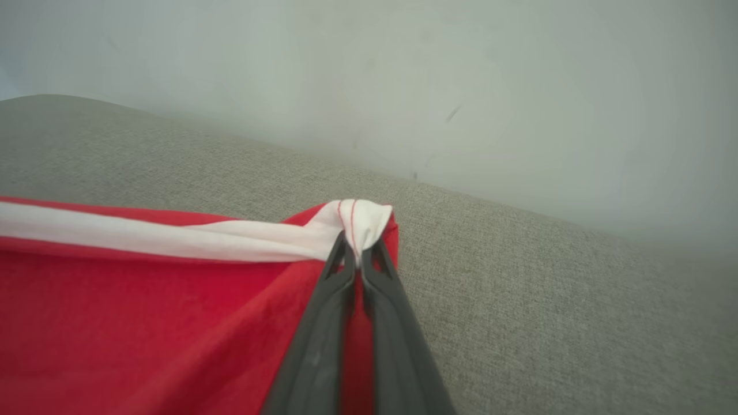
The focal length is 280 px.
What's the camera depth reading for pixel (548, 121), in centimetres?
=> around 27.4 cm
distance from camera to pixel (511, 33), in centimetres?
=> around 24.4 cm
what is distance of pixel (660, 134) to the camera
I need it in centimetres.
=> around 24.0 cm
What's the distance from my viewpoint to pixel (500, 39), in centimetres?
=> around 25.0 cm
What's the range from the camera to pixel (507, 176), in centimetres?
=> around 32.4 cm
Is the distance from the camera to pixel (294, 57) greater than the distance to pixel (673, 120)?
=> yes
